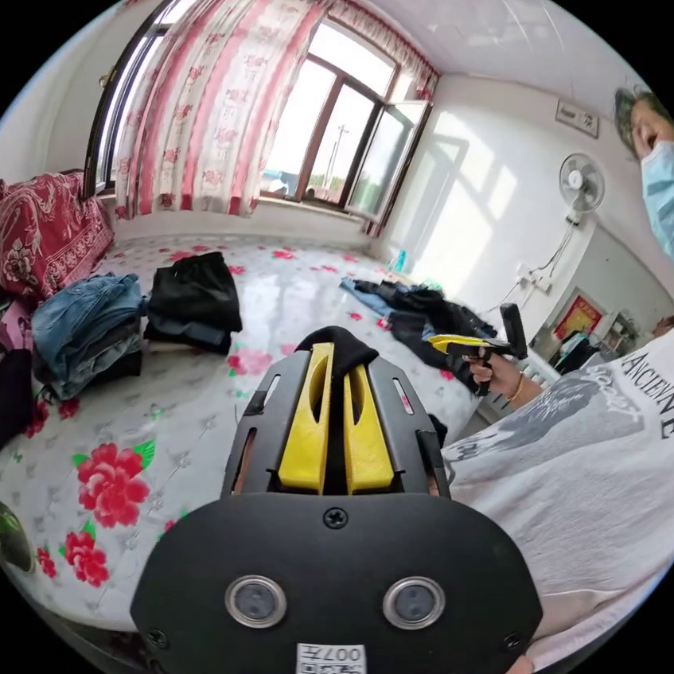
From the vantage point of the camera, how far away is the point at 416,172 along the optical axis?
194.9cm

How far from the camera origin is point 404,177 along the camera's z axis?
2054 mm

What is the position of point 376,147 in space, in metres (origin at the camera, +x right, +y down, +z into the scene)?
(0.432, -2.117, 1.957)

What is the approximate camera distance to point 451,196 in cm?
179.3

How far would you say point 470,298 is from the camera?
190.1 centimetres

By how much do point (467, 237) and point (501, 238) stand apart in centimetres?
33.4

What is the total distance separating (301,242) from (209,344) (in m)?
1.747

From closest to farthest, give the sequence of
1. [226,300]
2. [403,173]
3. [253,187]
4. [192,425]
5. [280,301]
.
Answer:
[192,425]
[226,300]
[280,301]
[253,187]
[403,173]

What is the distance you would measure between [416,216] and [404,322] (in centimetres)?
162.2

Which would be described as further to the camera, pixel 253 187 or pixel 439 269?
pixel 439 269

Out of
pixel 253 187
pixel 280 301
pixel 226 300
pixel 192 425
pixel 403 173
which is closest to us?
pixel 192 425

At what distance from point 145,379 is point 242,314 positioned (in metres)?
0.460

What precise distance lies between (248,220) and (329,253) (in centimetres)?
80.1

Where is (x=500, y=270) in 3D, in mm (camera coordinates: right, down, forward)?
(1465, -608, 1649)

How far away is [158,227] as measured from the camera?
1.191 meters

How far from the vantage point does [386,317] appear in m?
1.202

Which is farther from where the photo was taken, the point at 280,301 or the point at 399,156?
the point at 399,156

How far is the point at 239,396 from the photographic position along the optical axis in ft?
1.824

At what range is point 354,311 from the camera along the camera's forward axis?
1.175 metres

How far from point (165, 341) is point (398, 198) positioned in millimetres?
2564

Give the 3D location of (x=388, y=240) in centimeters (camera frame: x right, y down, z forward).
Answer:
(59.3, -111.7, 241.7)

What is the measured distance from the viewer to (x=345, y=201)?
91.44 inches

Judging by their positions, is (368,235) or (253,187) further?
(368,235)
